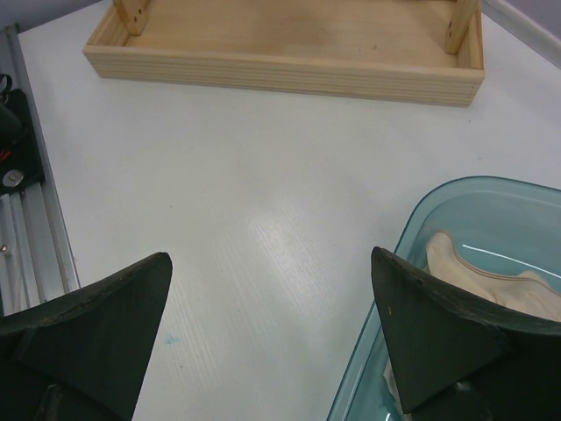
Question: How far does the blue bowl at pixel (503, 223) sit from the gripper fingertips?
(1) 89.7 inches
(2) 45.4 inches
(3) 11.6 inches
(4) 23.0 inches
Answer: 3

